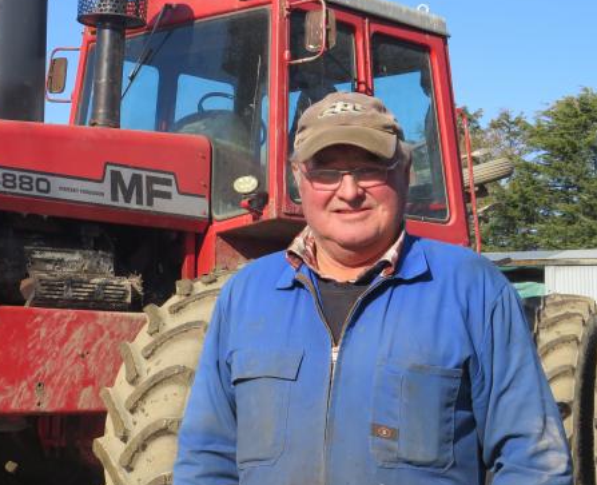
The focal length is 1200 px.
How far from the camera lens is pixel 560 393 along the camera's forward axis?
16.3ft

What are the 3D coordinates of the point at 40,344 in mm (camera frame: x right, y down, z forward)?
(-1027, 405, 4748)

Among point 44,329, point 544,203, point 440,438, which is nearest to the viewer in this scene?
point 440,438

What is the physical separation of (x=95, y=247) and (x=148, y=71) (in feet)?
3.49

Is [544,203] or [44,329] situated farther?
[544,203]

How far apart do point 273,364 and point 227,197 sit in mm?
2824

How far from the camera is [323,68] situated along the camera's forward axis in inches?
217

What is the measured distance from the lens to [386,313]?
2.57 meters

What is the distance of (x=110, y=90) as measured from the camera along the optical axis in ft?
17.9

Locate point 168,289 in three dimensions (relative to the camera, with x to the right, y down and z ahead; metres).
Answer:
(-0.59, 0.21, 5.46)

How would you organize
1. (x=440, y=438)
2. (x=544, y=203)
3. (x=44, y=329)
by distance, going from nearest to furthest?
(x=440, y=438), (x=44, y=329), (x=544, y=203)

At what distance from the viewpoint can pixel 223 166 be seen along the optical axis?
5.37m

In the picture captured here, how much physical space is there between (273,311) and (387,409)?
13.9 inches

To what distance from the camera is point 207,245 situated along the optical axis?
17.7 ft

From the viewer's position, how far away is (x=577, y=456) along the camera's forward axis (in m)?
4.68

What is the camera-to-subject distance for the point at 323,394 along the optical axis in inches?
99.3

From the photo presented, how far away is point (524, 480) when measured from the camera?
2488 millimetres

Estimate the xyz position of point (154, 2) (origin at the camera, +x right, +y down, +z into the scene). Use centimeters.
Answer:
(-72, -119, 590)

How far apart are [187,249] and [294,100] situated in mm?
822

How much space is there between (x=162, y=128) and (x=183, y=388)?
183 centimetres

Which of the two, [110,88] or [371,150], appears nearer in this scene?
[371,150]

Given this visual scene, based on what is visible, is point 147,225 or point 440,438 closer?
point 440,438

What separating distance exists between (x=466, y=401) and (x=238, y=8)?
3.32m
